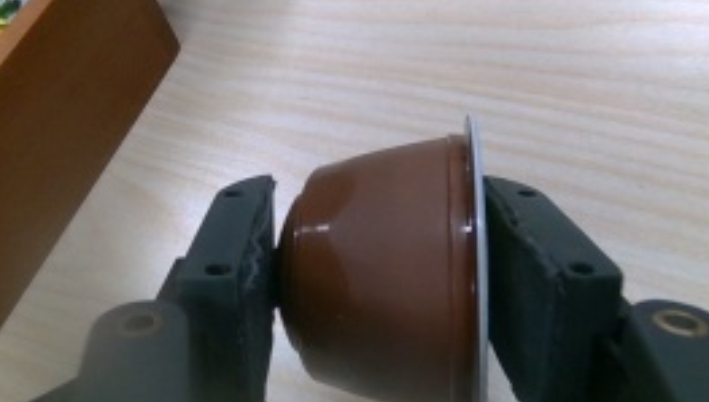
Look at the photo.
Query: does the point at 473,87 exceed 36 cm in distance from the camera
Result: No.
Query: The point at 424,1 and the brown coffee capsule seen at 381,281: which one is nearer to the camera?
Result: brown coffee capsule seen at 381,281
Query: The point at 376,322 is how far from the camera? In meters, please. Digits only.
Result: 0.086
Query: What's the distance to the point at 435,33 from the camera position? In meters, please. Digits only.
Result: 0.191
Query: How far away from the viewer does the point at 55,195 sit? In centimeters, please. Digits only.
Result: 16.6
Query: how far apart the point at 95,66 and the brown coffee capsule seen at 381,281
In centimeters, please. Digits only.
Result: 12.4
